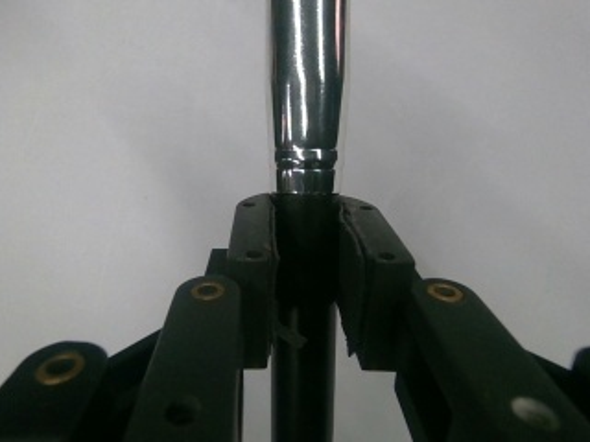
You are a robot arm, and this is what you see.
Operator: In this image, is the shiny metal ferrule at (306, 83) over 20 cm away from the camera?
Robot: no
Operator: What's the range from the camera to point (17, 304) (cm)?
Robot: 16.3 cm.
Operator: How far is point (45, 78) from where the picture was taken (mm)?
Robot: Approximately 203 mm.
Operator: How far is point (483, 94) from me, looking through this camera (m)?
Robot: Its depth is about 0.191 m.
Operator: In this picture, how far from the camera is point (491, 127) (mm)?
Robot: Its depth is about 185 mm.
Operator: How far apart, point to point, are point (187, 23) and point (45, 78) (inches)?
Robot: Roughly 3.2 in in a straight line.
